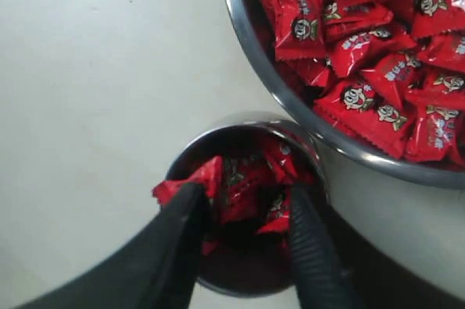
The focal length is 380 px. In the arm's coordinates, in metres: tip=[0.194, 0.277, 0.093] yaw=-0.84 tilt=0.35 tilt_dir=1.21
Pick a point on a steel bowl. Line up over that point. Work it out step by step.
Steel bowl: pixel (258, 69)
Spot straight below the gripper: (267, 168)
Gap right in the picture ≈ -0.006 m
Gap up in the picture ≈ 0.047 m
Picture right, in the arm's axes = (cos(yaw), sin(yaw)) = (cos(-0.84), sin(-0.84)) = (0.667, -0.745)
Picture up, in the arm's axes = (-sin(yaw), cos(yaw)) = (0.745, 0.667)
Move = gap right × picture right + gap up × picture up = -0.006 × (0.667, -0.745) + 0.047 × (0.745, 0.667) = (0.031, 0.036) m
Target = tip + move = (0.194, 0.277) + (0.031, 0.036) = (0.225, 0.313) m
Length of the move = √(0.031² + 0.036²) = 0.048 m
Lined up before moving (within 0.02 m)? 0.048 ≥ 0.02, so no
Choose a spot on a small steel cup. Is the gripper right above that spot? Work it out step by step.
Small steel cup: pixel (230, 126)
Spot straight below the gripper: (267, 168)
Gap right in the picture ≈ -0.010 m
Gap up in the picture ≈ 0.023 m
Picture right, in the arm's axes = (cos(yaw), sin(yaw)) = (cos(-0.84), sin(-0.84)) = (0.667, -0.745)
Picture up, in the arm's axes = (-sin(yaw), cos(yaw)) = (0.745, 0.667)
Move = gap right × picture right + gap up × picture up = -0.010 × (0.667, -0.745) + 0.023 × (0.745, 0.667) = (0.010, 0.023) m
Target = tip + move = (0.194, 0.277) + (0.010, 0.023) = (0.204, 0.300) m
Length of the move = √(0.010² + 0.023²) = 0.025 m
Lined up (within 0.02 m)? 0.025 ≥ 0.02, so no
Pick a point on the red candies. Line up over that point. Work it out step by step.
Red candies: pixel (375, 30)
Spot straight below the gripper: (267, 168)
Gap right in the picture ≈ 0.051 m
Gap up in the picture ≈ 0.069 m
Picture right, in the arm's axes = (cos(yaw), sin(yaw)) = (cos(-0.84), sin(-0.84)) = (0.667, -0.745)
Picture up, in the arm's axes = (-sin(yaw), cos(yaw)) = (0.745, 0.667)
Move = gap right × picture right + gap up × picture up = 0.051 × (0.667, -0.745) + 0.069 × (0.745, 0.667) = (0.085, 0.008) m
Target = tip + move = (0.194, 0.277) + (0.085, 0.008) = (0.279, 0.285) m
Length of the move = √(0.085² + 0.008²) = 0.085 m
Lined up before moving (within 0.02 m)? 0.085 ≥ 0.02, so no
